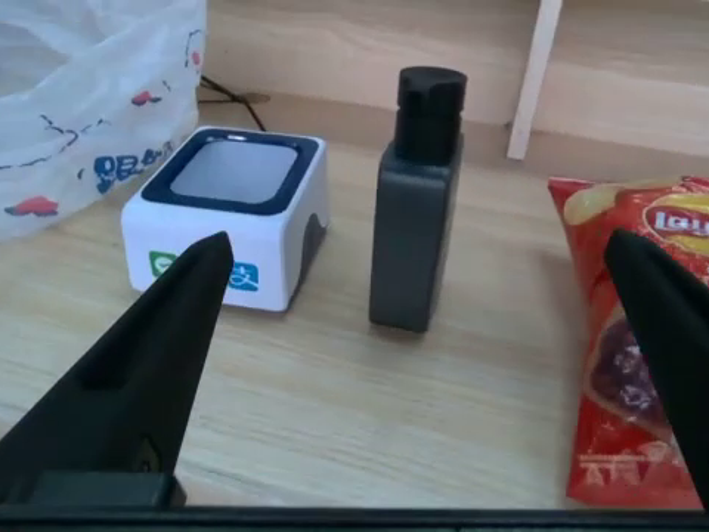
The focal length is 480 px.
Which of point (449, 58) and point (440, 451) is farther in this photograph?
point (449, 58)

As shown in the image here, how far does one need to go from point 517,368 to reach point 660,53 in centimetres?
38.8

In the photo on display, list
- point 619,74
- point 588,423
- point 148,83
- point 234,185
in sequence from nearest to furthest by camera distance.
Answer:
point 588,423
point 234,185
point 148,83
point 619,74

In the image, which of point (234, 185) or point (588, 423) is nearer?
point (588, 423)

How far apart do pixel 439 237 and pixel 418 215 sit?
1.5 centimetres

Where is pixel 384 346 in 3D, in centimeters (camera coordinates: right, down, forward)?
(1.8, 4.6, 27.7)

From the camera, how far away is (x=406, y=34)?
0.544 m

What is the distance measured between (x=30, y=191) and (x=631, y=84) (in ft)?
1.766

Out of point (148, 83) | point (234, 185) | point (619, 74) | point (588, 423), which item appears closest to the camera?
point (588, 423)

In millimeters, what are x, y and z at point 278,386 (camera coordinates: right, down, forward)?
(-39, 62, 254)

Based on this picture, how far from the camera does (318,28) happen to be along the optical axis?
0.573 m

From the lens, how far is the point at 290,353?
272 millimetres

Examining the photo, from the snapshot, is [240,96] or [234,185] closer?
[234,185]

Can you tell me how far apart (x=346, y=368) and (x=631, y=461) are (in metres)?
0.140

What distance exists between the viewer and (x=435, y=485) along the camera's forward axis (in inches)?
8.41

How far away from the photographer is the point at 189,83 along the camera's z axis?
424 millimetres

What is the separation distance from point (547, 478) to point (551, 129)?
1.399 ft

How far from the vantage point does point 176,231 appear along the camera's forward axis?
0.864 feet

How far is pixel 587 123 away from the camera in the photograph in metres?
0.517

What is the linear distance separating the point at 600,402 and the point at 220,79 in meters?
0.596

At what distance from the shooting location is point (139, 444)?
78 mm

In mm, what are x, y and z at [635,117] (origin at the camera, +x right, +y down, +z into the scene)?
(300, -158, 497)

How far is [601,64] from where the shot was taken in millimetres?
478
